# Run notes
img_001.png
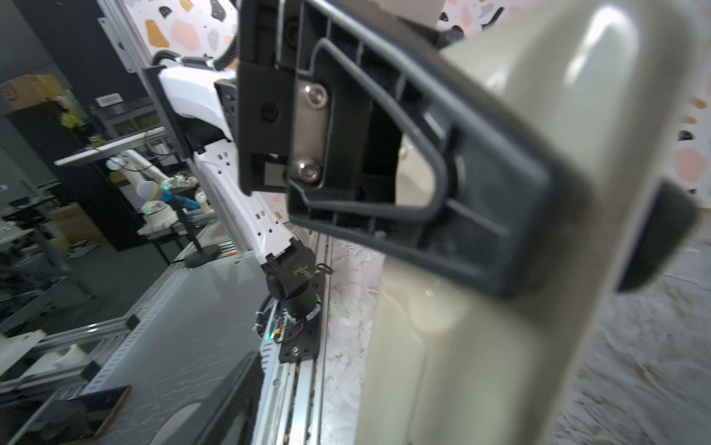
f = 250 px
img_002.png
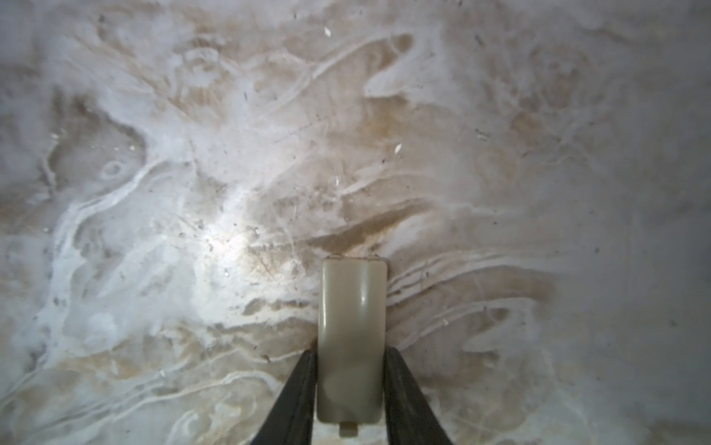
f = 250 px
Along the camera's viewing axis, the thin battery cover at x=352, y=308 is 3 inches out.
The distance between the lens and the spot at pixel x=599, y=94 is 3 inches.
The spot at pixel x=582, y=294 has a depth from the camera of 4 inches.
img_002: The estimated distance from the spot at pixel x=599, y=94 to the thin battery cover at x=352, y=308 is 4 inches.
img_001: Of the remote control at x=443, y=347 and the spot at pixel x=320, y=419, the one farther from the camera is the spot at pixel x=320, y=419.
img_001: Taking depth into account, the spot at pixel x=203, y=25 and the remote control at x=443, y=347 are 29 inches apart.
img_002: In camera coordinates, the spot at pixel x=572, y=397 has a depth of 4 inches.
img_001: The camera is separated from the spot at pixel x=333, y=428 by 13 inches.
